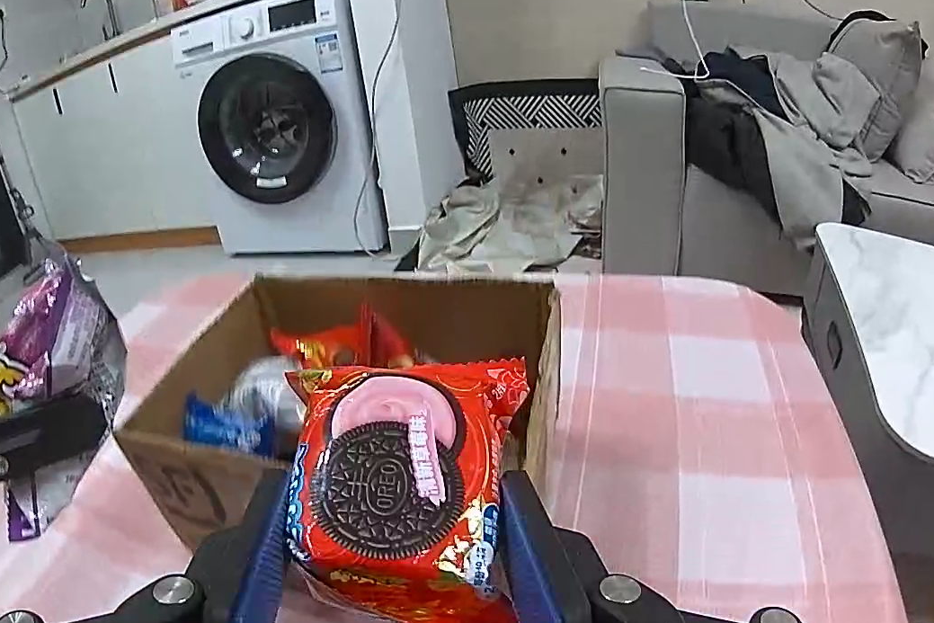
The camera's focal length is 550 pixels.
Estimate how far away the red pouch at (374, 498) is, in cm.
11.3
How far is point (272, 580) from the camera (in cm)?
9.6
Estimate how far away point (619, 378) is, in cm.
43.2
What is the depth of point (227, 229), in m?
2.255
